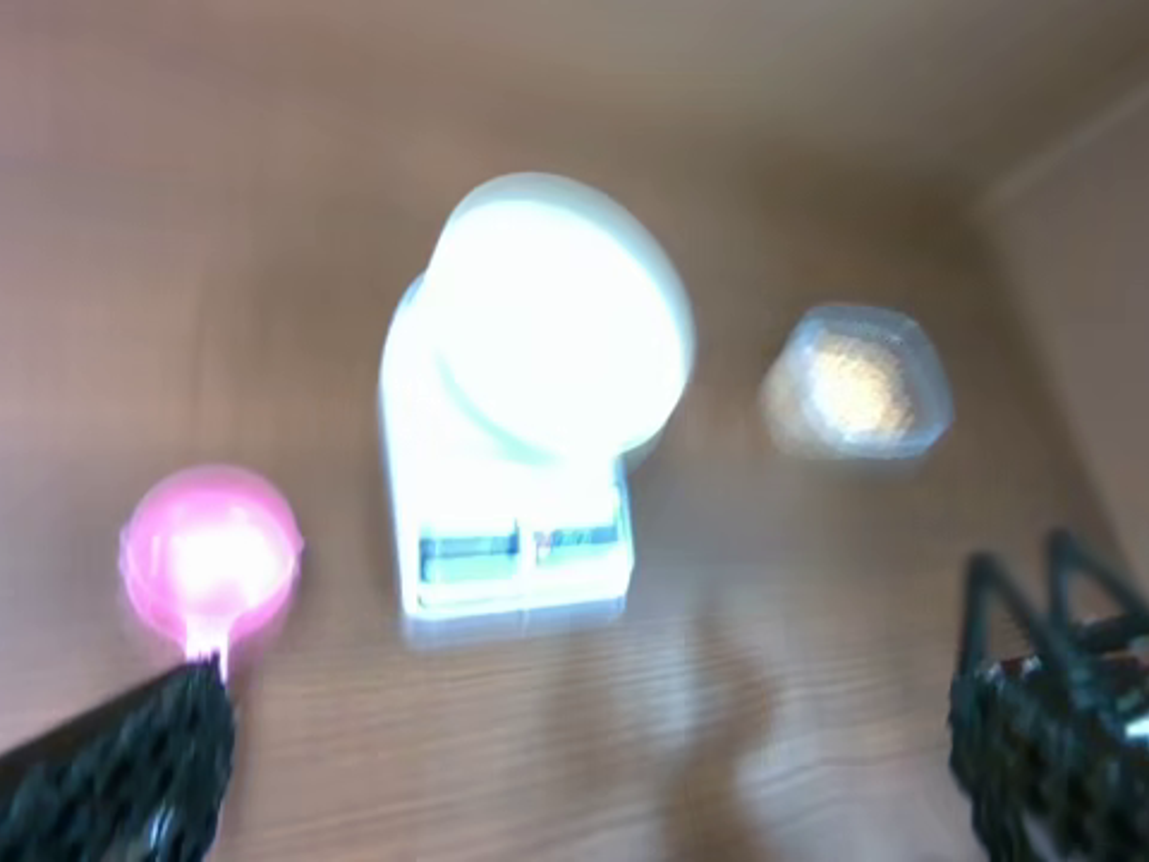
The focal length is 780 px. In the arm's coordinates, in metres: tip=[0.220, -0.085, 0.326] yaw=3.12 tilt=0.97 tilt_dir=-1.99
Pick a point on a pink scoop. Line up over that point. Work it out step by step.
Pink scoop: pixel (211, 542)
Going straight down, the gripper lands at: (245, 748)
Gap right in the picture ≈ -0.034 m
Gap up in the picture ≈ 0.093 m
Picture right, in the arm's axes = (cos(yaw), sin(yaw)) = (cos(3.12), sin(3.12)) = (-1.000, 0.022)
Picture up, in the arm's axes = (-sin(yaw), cos(yaw)) = (-0.022, -1.000)
Move = gap right × picture right + gap up × picture up = -0.034 × (-1.000, 0.022) + 0.093 × (-0.022, -1.000) = (0.032, -0.094) m
Goal = tip + move = (0.220, -0.085) + (0.032, -0.094) = (0.252, -0.179) m
Distance to move = √(0.032² + (-0.094)²) = 0.099 m
Lined up to begin with (within 0.02 m)? 0.099 ≥ 0.02, so no
